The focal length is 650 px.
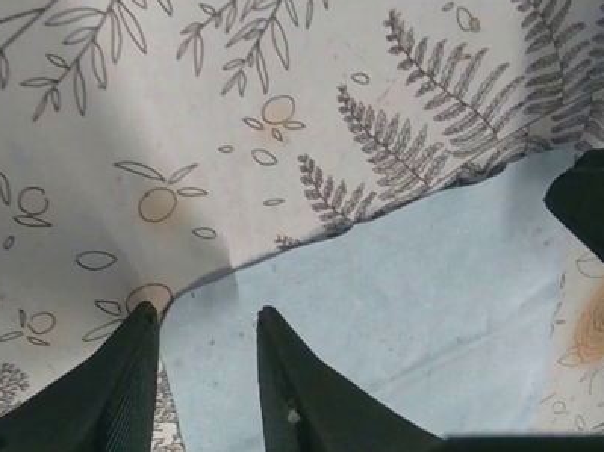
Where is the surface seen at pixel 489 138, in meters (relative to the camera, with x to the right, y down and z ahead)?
(0.050, -0.024, 0.186)

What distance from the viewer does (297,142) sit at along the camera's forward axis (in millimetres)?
151

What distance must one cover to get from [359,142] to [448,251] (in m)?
0.054

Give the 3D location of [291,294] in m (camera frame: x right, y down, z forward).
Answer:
(-0.003, 0.018, 0.170)

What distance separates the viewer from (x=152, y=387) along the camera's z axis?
0.123 meters

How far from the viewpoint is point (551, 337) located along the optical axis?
9.85 inches

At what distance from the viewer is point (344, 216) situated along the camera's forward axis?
0.169m

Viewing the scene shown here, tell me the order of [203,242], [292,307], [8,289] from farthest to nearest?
[292,307], [203,242], [8,289]

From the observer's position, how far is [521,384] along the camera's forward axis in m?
0.254

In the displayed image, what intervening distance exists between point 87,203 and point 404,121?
0.267 ft

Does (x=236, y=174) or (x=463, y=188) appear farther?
(x=463, y=188)

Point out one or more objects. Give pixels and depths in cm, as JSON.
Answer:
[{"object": "cloth", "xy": [421, 301], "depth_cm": 20.0}]

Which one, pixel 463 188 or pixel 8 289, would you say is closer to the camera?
pixel 8 289

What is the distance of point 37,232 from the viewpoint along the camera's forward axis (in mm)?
125

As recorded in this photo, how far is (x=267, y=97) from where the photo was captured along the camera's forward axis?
14.2 cm

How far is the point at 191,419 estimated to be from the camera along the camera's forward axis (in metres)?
0.170

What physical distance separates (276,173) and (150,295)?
0.040 metres

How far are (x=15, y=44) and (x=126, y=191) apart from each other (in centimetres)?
3.7
